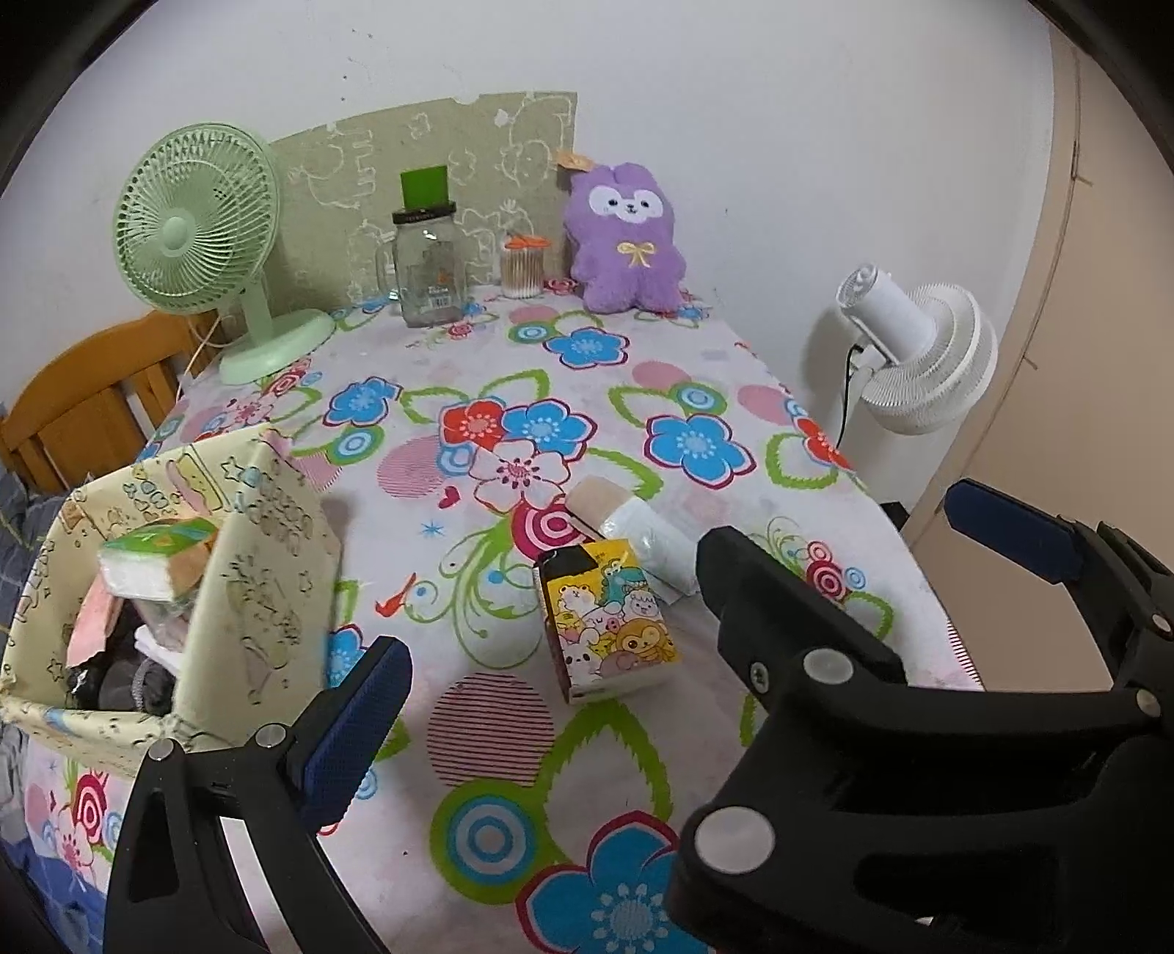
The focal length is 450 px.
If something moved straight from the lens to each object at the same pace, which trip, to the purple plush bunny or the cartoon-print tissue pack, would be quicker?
the cartoon-print tissue pack
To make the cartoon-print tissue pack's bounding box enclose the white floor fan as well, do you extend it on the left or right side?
right
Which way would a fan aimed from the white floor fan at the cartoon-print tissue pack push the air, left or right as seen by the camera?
left
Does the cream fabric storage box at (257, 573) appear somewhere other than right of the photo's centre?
yes
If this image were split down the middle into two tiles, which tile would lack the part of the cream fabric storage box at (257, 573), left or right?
right
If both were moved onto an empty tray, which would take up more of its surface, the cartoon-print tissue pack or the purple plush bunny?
the purple plush bunny
